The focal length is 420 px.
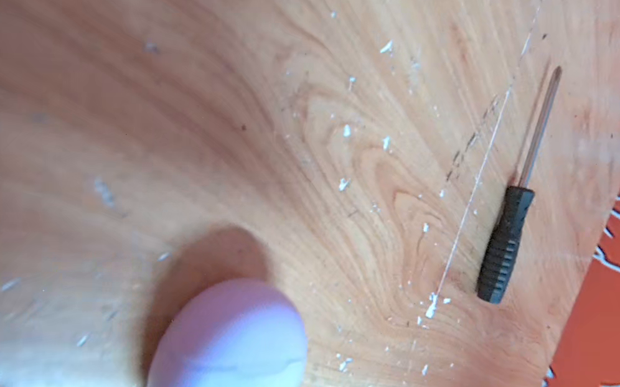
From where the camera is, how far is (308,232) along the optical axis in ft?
0.484

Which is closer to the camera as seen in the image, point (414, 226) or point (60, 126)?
point (60, 126)

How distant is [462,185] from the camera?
243 mm

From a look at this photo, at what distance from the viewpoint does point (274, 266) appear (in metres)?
0.137

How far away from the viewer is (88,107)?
8.2 centimetres

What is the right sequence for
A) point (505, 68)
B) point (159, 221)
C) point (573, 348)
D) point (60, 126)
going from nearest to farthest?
point (60, 126), point (159, 221), point (505, 68), point (573, 348)

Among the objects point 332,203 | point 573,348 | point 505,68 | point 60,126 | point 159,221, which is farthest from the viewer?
point 573,348

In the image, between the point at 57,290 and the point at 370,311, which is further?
the point at 370,311

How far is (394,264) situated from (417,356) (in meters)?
0.082

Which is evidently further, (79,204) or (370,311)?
(370,311)

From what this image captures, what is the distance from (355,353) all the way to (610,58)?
394 millimetres

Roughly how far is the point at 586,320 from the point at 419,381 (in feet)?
2.014

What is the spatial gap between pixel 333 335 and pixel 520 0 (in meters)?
0.186

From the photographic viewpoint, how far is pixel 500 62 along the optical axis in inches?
9.46

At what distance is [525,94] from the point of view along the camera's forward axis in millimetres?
282

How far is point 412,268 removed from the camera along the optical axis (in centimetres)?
21.9

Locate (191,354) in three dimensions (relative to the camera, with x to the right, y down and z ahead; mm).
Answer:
(-29, 36, 95)

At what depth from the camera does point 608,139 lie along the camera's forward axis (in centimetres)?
53.3

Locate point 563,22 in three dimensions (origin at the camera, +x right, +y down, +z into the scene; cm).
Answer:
(15.8, -10.0, 30.5)

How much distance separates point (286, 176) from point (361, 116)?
0.040 meters

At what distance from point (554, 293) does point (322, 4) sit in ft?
1.751

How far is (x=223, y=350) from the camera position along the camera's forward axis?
0.099 meters

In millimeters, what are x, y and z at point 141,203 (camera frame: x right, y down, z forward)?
(-40, 2, 95)
